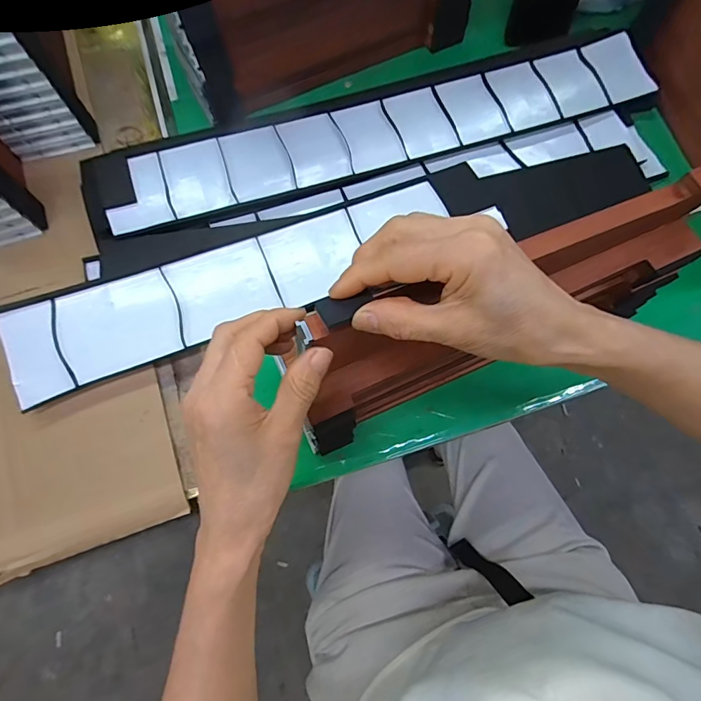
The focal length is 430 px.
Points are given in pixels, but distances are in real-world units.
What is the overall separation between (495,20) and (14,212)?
0.600 m

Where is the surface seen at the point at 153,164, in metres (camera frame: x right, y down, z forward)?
(-0.210, -0.198, 0.457)

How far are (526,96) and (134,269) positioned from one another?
1.582ft

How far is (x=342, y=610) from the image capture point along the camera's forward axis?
0.464 m

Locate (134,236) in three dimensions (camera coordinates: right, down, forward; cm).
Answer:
(-21.9, -11.6, 43.7)

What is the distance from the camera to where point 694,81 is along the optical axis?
1.584 ft

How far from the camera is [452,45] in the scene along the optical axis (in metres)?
0.570

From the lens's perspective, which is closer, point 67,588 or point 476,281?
point 476,281

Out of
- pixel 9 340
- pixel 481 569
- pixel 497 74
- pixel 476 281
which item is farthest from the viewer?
pixel 497 74

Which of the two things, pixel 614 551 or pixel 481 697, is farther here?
pixel 614 551

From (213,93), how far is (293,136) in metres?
0.097

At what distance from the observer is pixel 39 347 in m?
0.383

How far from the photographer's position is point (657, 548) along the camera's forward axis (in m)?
0.990

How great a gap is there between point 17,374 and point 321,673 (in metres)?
0.404

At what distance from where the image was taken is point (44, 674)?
92.8 cm

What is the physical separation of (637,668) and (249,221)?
458 millimetres

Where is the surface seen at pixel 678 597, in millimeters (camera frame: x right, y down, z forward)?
(724, 545, 950)

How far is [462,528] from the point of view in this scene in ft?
1.786

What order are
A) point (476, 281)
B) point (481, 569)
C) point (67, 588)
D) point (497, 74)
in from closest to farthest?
point (476, 281) → point (481, 569) → point (497, 74) → point (67, 588)

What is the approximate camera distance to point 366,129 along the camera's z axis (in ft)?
1.588

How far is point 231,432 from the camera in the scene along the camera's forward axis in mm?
203

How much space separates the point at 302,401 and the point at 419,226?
0.107 metres
